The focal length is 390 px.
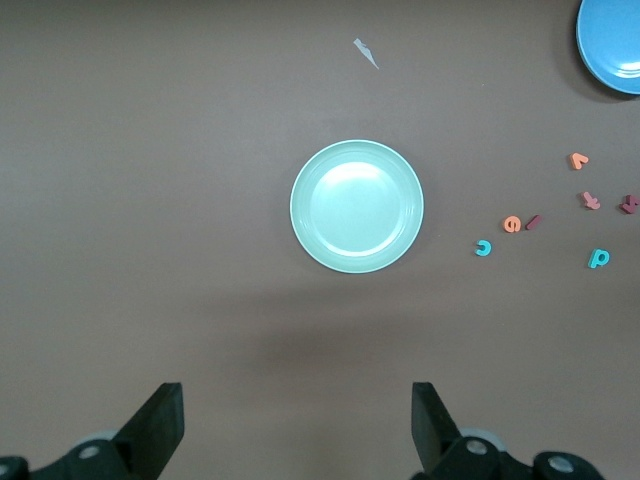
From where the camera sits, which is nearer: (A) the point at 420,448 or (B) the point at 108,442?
(B) the point at 108,442

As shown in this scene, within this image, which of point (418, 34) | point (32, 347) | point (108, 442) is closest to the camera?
point (108, 442)

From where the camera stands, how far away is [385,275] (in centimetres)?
61.0

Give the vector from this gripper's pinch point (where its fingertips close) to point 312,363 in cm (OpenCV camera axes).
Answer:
(-0.7, 13.0, 46.2)

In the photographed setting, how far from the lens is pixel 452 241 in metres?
0.605

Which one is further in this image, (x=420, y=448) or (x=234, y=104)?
(x=234, y=104)

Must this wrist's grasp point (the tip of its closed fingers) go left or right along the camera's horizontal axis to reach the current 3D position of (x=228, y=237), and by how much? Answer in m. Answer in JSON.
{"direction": "left", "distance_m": 0.136}

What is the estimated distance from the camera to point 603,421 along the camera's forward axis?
642 mm

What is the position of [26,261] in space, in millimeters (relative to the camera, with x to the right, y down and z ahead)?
(-466, 27, 603)

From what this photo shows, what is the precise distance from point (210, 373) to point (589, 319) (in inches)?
24.43

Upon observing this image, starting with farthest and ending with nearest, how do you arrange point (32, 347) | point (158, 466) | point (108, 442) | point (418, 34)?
point (32, 347)
point (418, 34)
point (158, 466)
point (108, 442)

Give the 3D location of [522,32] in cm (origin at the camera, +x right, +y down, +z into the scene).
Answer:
(29.6, -31.4, 56.9)

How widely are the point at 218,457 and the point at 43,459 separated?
0.291 m

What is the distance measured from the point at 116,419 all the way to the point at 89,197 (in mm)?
365

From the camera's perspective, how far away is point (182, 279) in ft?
1.996

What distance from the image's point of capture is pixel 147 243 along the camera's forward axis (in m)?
0.602

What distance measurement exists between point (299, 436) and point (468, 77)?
628 millimetres

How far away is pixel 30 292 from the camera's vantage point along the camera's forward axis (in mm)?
609

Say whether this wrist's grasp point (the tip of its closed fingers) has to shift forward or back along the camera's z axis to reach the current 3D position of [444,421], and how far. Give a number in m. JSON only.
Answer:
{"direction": "back", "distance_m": 0.047}

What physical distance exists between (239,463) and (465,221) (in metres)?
0.544

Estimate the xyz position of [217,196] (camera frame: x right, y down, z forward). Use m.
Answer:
(-0.162, -0.073, 0.594)

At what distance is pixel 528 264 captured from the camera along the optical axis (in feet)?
2.002

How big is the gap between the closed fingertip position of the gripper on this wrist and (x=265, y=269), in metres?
0.451

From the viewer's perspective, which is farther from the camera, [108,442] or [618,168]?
[618,168]

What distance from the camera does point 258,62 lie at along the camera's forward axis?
571 mm

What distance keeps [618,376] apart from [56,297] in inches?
36.24

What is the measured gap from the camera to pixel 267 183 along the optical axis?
592mm
